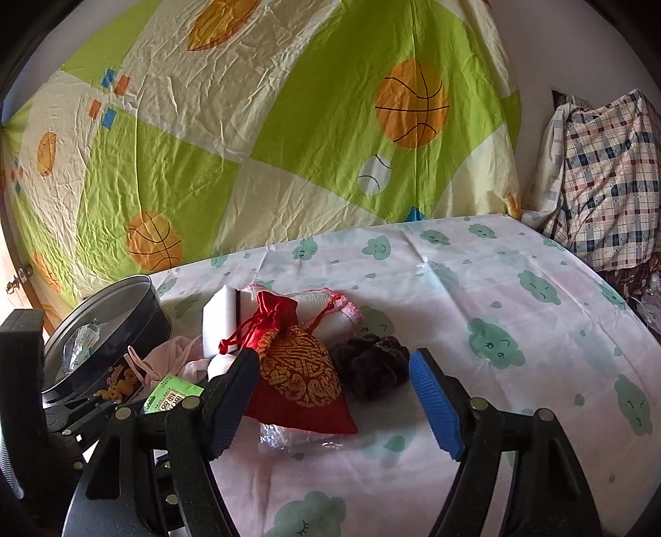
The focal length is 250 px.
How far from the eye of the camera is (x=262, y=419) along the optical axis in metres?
0.113

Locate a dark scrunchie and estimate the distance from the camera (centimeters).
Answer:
(372,368), 16.1 centimeters

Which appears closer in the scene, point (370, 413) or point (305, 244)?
point (370, 413)

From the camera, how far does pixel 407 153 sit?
0.379 meters

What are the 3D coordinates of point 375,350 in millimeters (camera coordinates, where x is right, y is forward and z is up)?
(29, 171, -46)

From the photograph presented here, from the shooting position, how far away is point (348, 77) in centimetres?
31.0

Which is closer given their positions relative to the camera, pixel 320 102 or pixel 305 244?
pixel 320 102

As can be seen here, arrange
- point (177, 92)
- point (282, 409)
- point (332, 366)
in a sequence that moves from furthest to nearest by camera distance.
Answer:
1. point (177, 92)
2. point (332, 366)
3. point (282, 409)

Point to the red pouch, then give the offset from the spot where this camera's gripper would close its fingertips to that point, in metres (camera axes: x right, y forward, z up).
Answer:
(298,380), offset (-0.020, 0.001, -0.016)

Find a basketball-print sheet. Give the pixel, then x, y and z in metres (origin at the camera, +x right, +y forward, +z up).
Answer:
(289, 124), at (-0.071, 0.348, 0.258)

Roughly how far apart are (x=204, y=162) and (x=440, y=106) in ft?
1.357

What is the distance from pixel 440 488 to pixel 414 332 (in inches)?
5.53

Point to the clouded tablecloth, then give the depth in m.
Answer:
[517,310], 0.208 m

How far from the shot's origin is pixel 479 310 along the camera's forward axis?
222 mm

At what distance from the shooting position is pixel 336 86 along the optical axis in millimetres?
319

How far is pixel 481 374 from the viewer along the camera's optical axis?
16.2 cm

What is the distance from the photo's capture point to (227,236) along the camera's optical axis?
458mm

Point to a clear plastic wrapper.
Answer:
[298,440]

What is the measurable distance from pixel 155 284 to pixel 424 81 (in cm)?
64.5

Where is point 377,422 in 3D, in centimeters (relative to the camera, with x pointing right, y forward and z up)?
(3.0, 15.3, -9.4)

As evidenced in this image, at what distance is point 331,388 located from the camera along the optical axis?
14.1cm

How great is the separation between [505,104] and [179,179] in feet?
1.974
